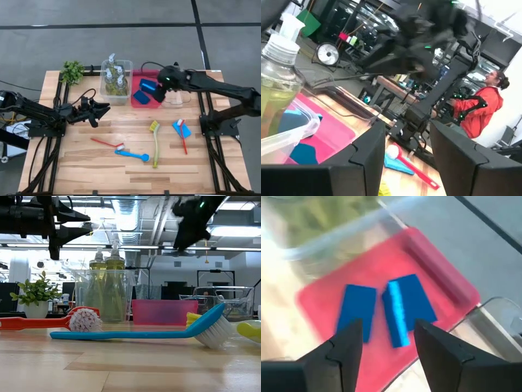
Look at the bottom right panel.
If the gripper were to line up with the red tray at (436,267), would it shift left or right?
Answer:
right
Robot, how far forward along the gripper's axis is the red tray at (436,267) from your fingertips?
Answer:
25.5 centimeters
